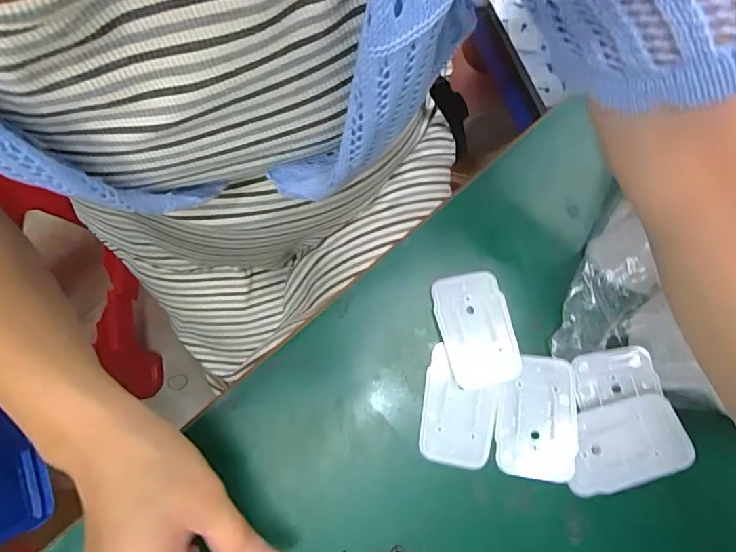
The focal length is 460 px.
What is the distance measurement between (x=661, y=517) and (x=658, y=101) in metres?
0.244

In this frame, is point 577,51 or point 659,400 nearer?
point 577,51

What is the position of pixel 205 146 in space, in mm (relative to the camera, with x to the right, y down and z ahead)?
(-81, -65, 229)

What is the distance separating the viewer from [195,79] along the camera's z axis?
0.624 ft

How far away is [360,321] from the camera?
0.973 feet

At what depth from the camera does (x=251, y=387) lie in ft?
0.932

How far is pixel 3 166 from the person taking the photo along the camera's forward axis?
19.2 cm

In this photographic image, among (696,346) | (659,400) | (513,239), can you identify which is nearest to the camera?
(696,346)

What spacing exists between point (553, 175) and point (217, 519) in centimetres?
29.4

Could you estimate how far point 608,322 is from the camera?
0.284 metres

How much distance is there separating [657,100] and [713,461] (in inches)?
7.99

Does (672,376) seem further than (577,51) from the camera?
Yes

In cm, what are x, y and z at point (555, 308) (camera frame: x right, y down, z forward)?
(12.3, 2.1, 30.1)

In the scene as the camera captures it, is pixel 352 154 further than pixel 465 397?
No

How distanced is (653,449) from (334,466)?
0.182 meters

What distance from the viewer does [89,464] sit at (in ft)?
0.693

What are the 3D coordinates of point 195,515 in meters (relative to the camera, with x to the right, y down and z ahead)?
(-0.080, 0.111, 0.214)

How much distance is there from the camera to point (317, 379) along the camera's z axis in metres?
0.286

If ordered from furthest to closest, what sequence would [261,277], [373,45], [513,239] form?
1. [261,277]
2. [513,239]
3. [373,45]

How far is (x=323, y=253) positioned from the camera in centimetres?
41.7

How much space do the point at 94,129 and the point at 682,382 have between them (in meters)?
0.327

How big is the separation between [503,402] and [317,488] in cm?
12.2

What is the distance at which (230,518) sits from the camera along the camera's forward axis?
0.745ft
